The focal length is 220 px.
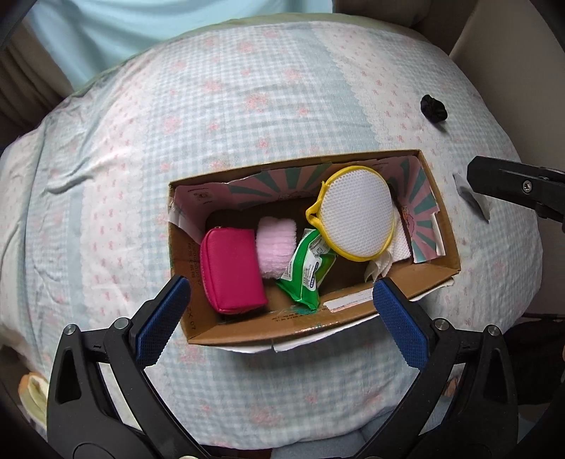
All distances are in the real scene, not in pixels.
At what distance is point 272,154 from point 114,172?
32.3cm

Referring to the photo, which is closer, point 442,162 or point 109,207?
point 109,207

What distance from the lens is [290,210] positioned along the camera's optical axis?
0.309 m

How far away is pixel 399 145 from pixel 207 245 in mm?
365

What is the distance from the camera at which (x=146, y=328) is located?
65 mm

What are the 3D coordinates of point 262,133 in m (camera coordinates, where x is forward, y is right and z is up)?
(0.351, -0.035, 0.140)

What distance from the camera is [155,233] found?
0.304m

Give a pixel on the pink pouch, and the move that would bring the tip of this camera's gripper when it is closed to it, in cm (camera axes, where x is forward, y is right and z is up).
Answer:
(231,270), offset (10.5, -5.7, -2.7)

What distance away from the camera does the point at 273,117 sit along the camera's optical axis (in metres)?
0.359

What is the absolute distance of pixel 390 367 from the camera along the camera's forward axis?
0.804 feet

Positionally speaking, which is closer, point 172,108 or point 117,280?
point 117,280

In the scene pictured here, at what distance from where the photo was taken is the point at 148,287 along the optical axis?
280 millimetres

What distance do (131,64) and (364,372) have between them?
0.931 meters

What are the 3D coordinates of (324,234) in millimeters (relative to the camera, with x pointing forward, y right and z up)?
(232, 45, -20)

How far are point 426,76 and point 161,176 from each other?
27.19 inches

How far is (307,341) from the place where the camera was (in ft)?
0.593

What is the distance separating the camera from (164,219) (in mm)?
310

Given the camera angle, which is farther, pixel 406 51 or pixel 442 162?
pixel 406 51
